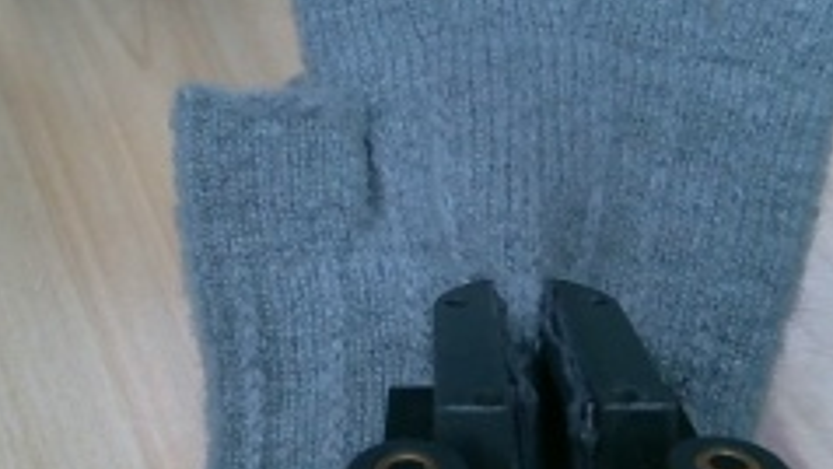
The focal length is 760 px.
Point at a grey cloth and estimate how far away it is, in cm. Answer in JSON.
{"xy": [554, 117], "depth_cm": 11.5}
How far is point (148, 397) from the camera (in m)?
0.19
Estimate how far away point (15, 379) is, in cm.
19.9
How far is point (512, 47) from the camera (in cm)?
11.9
